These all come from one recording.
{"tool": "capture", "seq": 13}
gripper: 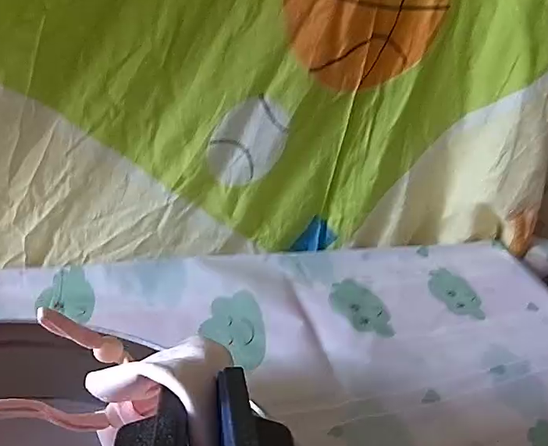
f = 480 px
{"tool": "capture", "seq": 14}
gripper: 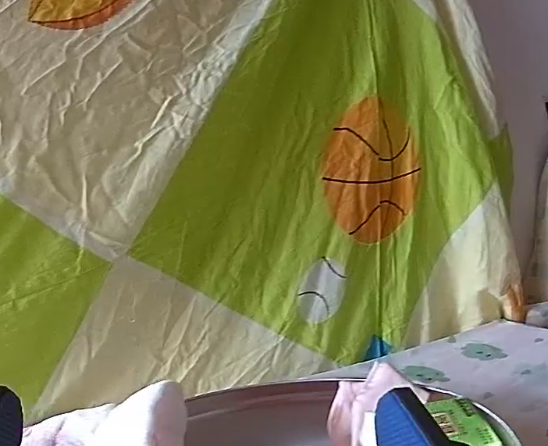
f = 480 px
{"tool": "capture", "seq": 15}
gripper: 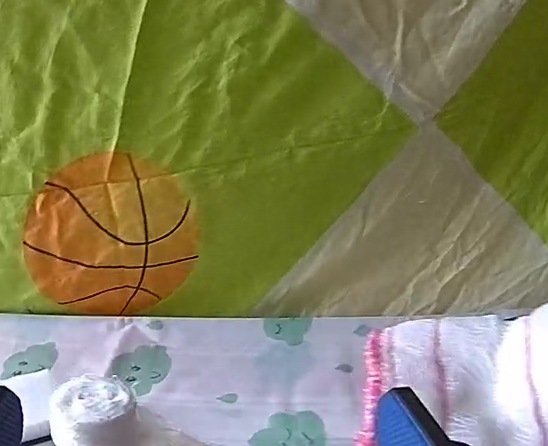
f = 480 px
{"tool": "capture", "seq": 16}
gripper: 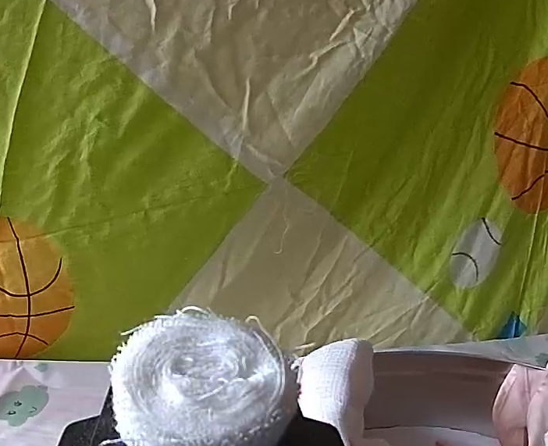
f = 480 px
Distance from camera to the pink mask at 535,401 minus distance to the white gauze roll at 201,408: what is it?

about 15.5 centimeters

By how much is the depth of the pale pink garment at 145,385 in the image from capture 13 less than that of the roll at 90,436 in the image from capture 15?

4.7 centimeters

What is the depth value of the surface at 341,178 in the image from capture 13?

about 38.9 centimeters

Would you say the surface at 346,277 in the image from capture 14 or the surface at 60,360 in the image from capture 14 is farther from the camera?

the surface at 346,277 in the image from capture 14

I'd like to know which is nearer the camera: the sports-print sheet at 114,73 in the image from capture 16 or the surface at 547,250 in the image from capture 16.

the sports-print sheet at 114,73 in the image from capture 16

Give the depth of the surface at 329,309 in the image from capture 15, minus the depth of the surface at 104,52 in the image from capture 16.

6.9 centimeters

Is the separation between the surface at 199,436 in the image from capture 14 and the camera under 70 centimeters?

yep

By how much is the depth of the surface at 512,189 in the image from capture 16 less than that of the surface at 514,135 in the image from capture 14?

20.4 centimeters

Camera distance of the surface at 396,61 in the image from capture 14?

about 55.9 centimeters

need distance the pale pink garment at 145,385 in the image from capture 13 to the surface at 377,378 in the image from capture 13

about 20.9 centimeters

